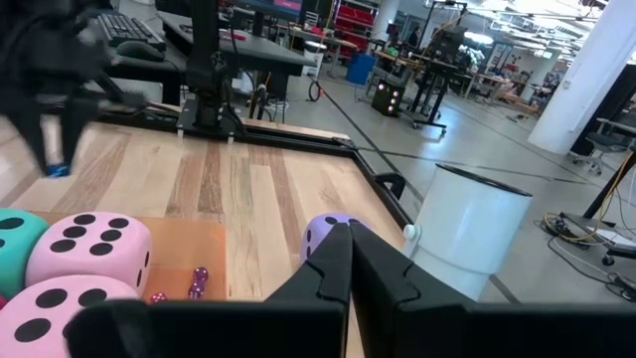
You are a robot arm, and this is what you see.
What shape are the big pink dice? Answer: They are cubes with rounded corners.
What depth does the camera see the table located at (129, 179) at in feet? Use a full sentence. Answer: From the lens, the table located at (129, 179) is about 1.7ft away.
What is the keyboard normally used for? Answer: Typing on a computer
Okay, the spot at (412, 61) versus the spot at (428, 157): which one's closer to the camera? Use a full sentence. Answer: Comparing the spot at (412, 61) and the spot at (428, 157), the smaller distance from the camera belongs to the spot at (428, 157).
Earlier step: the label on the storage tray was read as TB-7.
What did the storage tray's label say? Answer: TB-7
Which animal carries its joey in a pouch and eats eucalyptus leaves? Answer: Koala
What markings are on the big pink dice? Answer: They have black dots on their faces.
